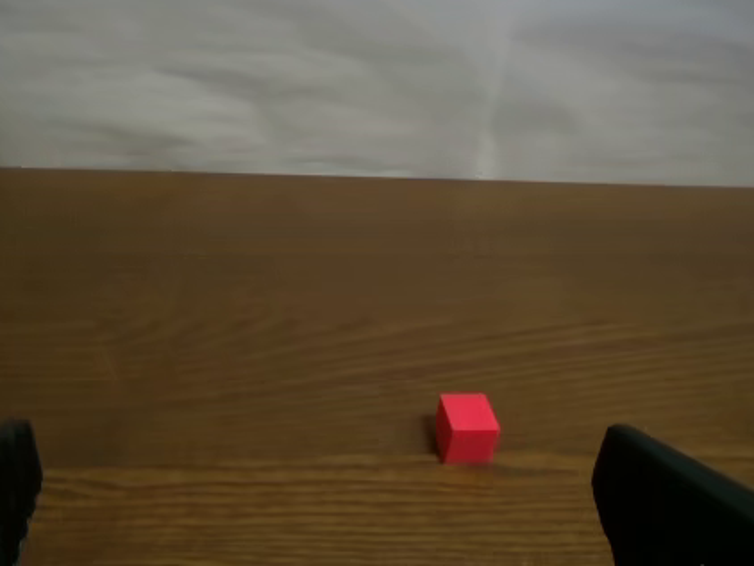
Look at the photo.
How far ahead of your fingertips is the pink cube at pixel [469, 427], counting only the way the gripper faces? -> 16.2 centimeters
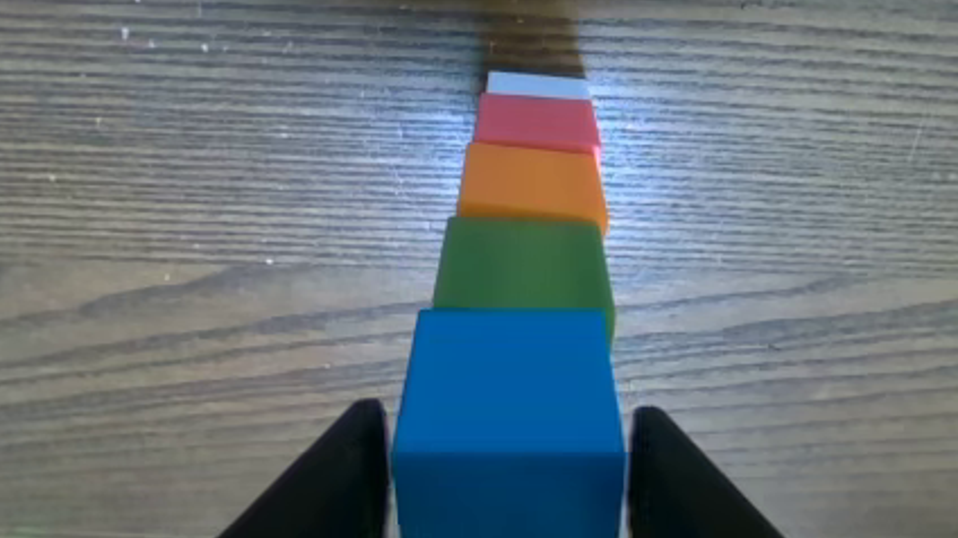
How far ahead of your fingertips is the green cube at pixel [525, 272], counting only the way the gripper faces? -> 2.8 centimeters
